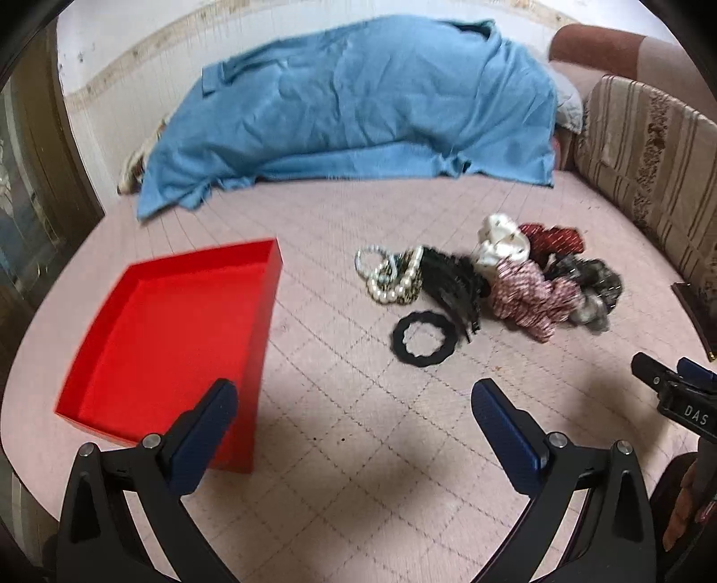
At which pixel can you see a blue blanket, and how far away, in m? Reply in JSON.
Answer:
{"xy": [359, 112], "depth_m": 0.451}

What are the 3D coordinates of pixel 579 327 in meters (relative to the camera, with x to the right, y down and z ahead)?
(0.235, 0.036, 0.221)

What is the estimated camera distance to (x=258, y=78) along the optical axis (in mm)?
498

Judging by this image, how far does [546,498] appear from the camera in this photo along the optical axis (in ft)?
0.13

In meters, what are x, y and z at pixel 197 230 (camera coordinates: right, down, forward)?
(-0.272, -0.106, 0.404)

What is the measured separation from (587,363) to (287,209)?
449 mm

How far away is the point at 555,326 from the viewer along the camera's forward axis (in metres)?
0.23

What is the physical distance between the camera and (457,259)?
254mm

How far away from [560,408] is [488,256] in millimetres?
148

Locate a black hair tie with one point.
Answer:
(424,340)

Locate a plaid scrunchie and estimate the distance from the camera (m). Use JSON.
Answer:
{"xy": [529, 299], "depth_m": 0.195}

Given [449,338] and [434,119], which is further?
[434,119]

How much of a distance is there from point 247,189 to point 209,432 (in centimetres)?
52.5

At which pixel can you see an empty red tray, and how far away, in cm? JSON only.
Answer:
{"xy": [179, 341], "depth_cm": 23.4}

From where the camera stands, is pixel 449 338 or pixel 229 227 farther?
pixel 229 227

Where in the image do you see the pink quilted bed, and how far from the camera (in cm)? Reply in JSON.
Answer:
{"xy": [359, 449], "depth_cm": 16.7}

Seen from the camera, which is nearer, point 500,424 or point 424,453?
point 500,424

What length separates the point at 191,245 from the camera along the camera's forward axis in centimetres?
37.1

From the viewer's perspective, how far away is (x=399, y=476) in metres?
0.15

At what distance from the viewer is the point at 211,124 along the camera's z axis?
47.7cm

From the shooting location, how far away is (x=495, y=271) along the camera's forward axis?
21.1cm

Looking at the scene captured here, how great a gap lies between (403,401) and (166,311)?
0.28 meters
